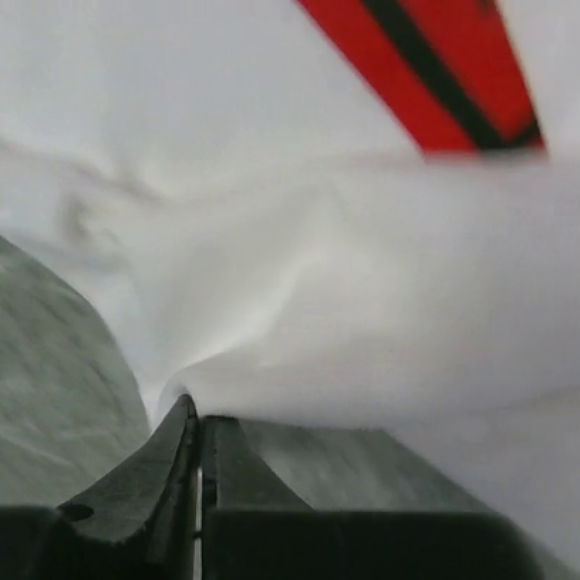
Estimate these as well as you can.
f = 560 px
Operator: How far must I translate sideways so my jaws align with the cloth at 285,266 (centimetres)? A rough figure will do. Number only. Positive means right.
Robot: 2
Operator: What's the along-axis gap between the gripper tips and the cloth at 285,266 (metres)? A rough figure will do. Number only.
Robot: 0.04
